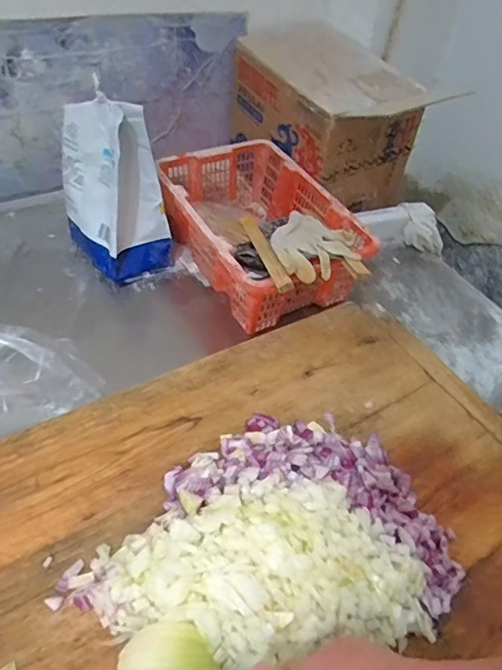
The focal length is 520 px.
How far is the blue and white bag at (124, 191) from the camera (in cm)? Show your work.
Endpoints: (93, 74), (137, 279)
Physical size: about 33.7 cm
Apparent size = sqrt((137 - 93)^2 + (279 - 74)^2) = 210 px
Distance = focal length * physical size / apparent size = 520 * 33.7 / 210 = 83.4 cm
